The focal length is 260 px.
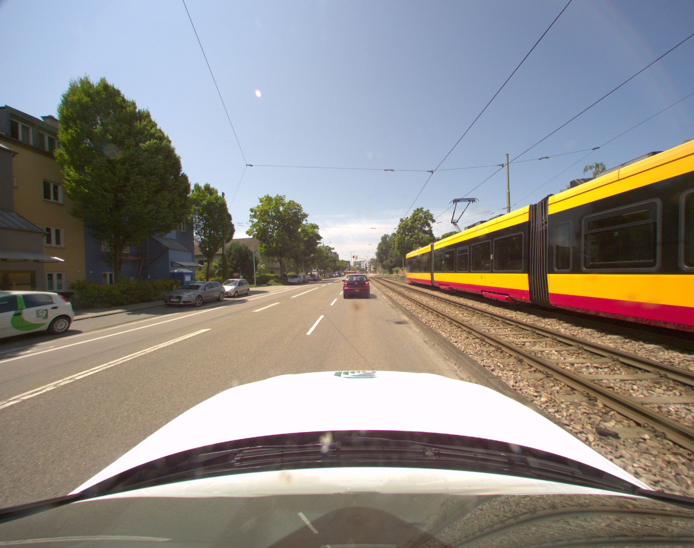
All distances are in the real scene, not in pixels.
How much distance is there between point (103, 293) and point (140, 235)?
5.00 metres

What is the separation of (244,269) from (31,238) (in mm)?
25124

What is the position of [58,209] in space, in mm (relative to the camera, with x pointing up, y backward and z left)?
(3827, -15933, 17979)

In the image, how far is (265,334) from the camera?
258 inches

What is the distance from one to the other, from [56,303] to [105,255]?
12.6 metres

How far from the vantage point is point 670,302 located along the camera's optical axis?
4354 mm

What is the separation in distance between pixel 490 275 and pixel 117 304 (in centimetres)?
2013

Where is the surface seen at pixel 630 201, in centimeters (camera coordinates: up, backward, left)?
(134, -496, -533)

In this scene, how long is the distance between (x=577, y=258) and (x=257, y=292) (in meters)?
26.1

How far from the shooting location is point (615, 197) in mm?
5305

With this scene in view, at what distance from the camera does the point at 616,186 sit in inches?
207

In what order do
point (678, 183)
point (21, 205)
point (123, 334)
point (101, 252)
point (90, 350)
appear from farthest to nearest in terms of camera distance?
point (101, 252) > point (21, 205) > point (123, 334) > point (90, 350) > point (678, 183)

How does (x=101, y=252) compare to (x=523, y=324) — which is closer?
(x=523, y=324)

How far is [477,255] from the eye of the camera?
1143 cm

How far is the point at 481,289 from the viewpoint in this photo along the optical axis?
11183mm

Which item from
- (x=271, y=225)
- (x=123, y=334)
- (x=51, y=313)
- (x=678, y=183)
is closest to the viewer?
(x=678, y=183)

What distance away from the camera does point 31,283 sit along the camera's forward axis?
12445mm

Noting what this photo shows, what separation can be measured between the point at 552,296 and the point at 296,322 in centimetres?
734

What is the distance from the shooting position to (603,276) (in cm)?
552

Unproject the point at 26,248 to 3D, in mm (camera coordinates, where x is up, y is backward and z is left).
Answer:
(1100, -12329, 15449)

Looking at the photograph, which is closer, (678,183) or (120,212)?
(678,183)

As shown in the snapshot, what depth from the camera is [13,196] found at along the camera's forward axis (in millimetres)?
13043
